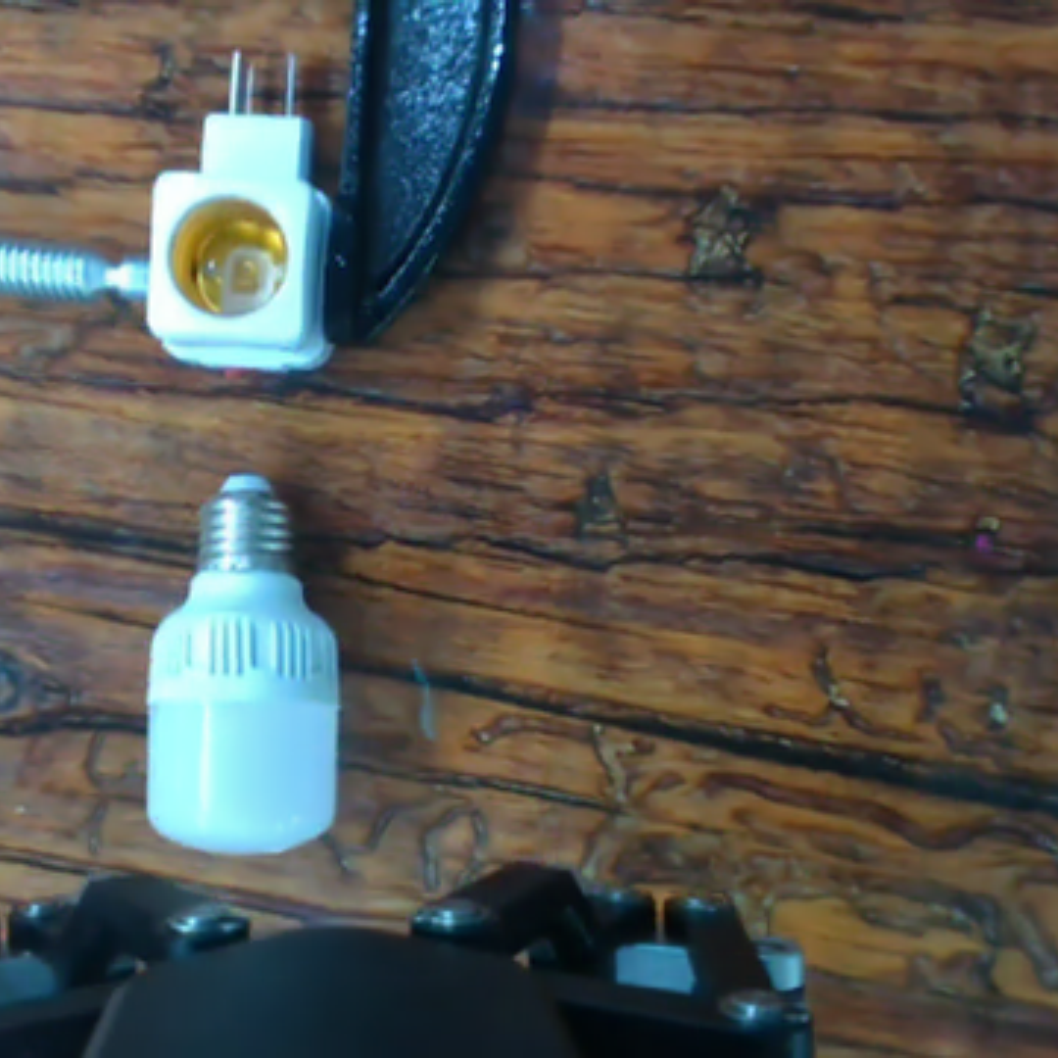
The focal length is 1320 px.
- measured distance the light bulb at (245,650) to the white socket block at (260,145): 13.0cm
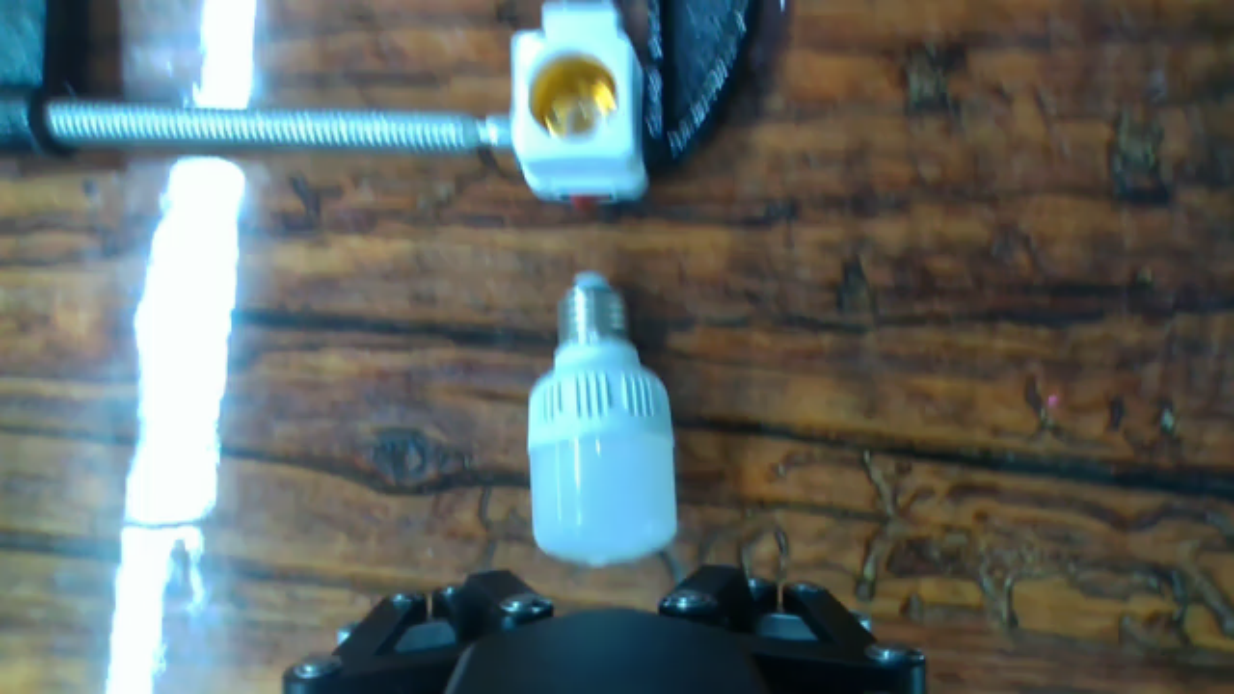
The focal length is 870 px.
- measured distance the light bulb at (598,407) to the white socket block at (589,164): 8.0cm
